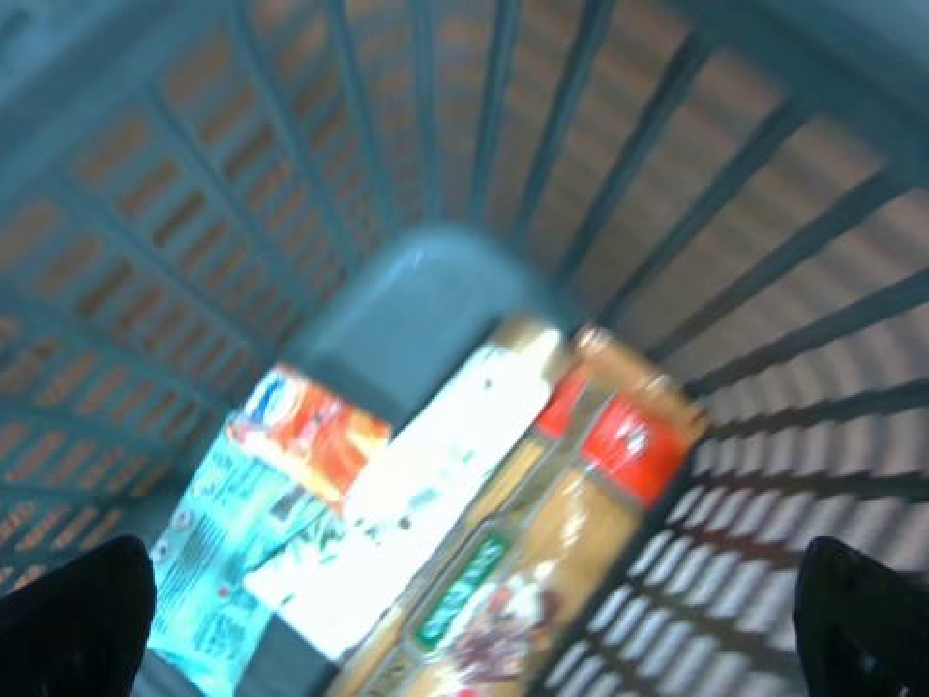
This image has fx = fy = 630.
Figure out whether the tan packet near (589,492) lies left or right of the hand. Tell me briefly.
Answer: right
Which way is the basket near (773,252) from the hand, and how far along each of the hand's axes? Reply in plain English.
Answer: Roughly 0.116 meters to the right, 0.002 meters up and 0.156 meters forward.
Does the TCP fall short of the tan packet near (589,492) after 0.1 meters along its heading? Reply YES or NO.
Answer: YES
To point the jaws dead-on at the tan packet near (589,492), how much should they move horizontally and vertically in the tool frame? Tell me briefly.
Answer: Move 0.067 meters to the right and 0.146 meters down.
